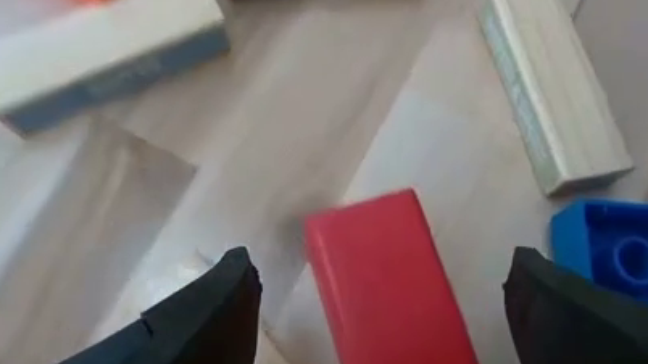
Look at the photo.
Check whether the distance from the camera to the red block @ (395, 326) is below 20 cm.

yep

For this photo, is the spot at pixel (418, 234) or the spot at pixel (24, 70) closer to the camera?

The spot at pixel (418, 234) is closest.

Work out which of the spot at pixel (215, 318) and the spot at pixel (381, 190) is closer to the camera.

Closer: the spot at pixel (215, 318)

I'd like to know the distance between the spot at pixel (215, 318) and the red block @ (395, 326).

It comes to 5.4 cm.

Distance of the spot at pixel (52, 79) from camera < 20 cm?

yep

